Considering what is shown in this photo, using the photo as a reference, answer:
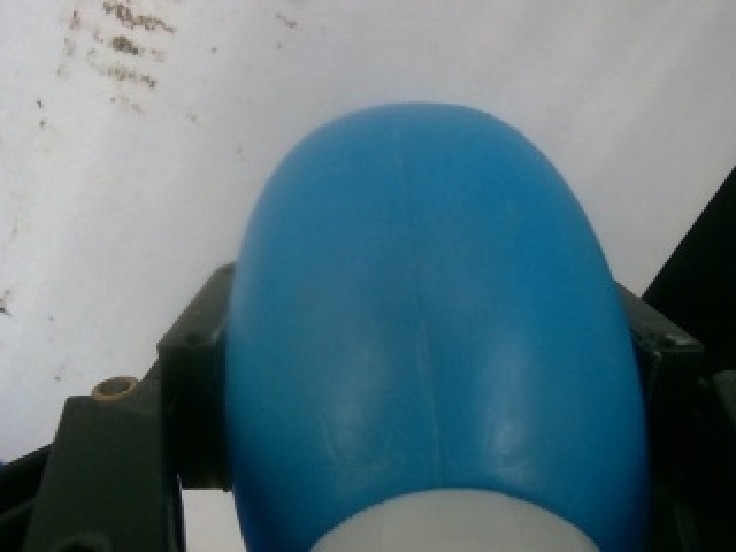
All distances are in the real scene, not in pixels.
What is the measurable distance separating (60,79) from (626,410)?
230 millimetres

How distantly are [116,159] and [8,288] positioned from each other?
84mm

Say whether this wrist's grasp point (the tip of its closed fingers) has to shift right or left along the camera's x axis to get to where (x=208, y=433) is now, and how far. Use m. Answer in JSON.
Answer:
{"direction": "left", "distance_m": 0.032}

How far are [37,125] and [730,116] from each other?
0.282m

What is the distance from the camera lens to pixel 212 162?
208 millimetres

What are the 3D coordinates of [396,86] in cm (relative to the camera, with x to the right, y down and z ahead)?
(1.1, -7.5, 19.8)

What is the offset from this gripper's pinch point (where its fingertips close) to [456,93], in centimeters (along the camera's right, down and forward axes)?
(2.8, -7.4, 8.6)

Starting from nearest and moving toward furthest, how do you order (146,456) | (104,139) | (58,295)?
(146,456), (104,139), (58,295)

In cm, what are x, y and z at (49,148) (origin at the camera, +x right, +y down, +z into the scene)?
(-13.6, -5.4, 20.8)

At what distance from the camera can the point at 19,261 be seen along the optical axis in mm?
223

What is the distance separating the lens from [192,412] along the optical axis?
0.250 ft

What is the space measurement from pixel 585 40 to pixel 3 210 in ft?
0.832

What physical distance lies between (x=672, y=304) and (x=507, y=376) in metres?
0.213

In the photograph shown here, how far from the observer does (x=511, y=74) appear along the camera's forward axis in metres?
0.196

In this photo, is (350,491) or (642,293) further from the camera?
(642,293)

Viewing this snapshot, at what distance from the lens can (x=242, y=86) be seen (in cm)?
19.9

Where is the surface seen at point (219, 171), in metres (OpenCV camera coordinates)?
(-0.063, -0.044, 0.209)

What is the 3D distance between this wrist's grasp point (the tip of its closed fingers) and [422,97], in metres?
0.114

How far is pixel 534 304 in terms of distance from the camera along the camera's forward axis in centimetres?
7.0

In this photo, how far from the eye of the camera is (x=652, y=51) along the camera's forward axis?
192 millimetres

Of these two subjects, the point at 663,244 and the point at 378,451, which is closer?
the point at 378,451

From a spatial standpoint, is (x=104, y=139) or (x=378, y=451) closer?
(x=378, y=451)

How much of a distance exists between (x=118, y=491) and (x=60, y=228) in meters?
0.201

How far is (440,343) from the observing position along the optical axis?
0.218ft

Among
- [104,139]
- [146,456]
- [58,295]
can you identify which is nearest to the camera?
[146,456]

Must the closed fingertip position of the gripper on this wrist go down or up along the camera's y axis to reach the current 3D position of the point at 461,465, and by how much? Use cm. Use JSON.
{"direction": "down", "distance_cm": 2.1}

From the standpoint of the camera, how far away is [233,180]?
0.689 ft
